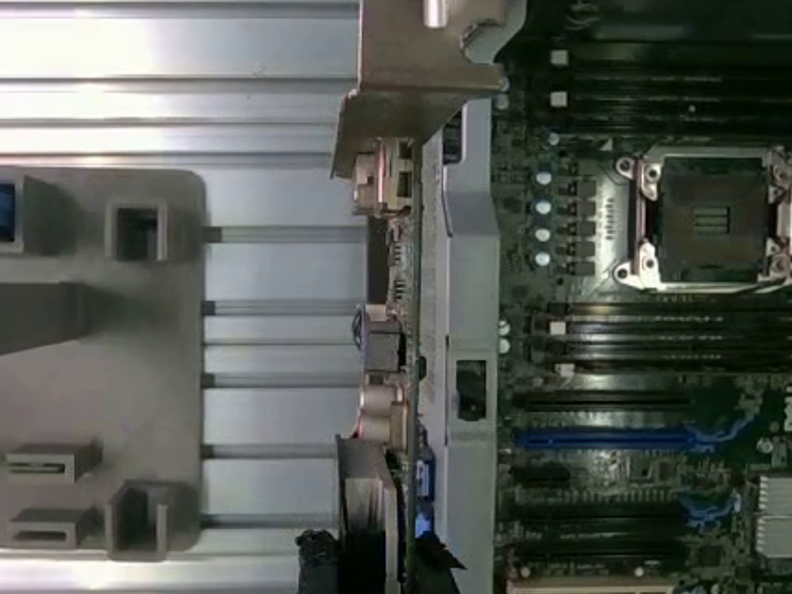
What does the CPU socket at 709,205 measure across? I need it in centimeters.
8.3 centimeters
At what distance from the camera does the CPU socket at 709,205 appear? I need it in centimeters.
38.0 centimeters
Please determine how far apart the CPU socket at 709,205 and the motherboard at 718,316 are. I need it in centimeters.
5.9 centimeters
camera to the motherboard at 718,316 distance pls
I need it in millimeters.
386 millimeters
